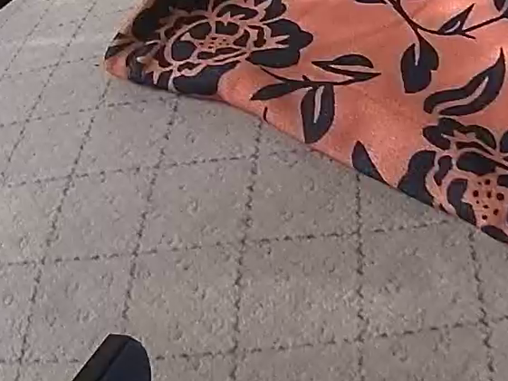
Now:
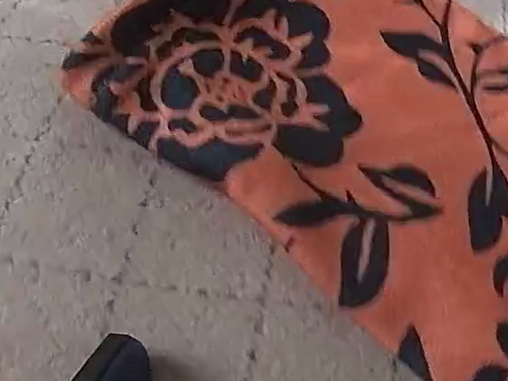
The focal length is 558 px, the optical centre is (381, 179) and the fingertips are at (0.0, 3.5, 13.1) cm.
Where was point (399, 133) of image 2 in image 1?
[342, 37]
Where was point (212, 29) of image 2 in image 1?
[200, 13]
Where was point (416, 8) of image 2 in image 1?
out of view
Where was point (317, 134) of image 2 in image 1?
[280, 50]
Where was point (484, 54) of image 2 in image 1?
out of view
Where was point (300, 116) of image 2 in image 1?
[267, 44]
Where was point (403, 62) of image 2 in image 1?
out of view
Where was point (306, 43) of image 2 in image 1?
[268, 5]
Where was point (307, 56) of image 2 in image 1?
[269, 12]
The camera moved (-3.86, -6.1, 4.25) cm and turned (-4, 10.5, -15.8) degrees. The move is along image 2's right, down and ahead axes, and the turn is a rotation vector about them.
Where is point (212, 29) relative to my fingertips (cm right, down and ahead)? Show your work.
In image 1: (200, 13)
Lens distortion: too large to triangulate
Estimated depth ≈ 14.8 cm
Right of the camera ≈ -4.8 cm
Down from the camera ≈ -4.2 cm
Offset = (right, down, depth) - fingertips = (-4.8, -4.2, 14.8) - (0.0, 3.5, 13.1) = (-4.8, -7.7, 1.7) cm
Between the fingers? no
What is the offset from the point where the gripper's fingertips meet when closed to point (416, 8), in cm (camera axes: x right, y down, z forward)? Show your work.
In image 1: out of view, so can't triangulate
Estimated depth ≈ 16.9 cm
Right of the camera ≈ 1.1 cm
Down from the camera ≈ -5.4 cm
Offset = (right, down, depth) - fingertips = (1.1, -5.4, 16.9) - (0.0, 3.5, 13.1) = (1.1, -8.9, 3.8) cm
Between the fingers? no
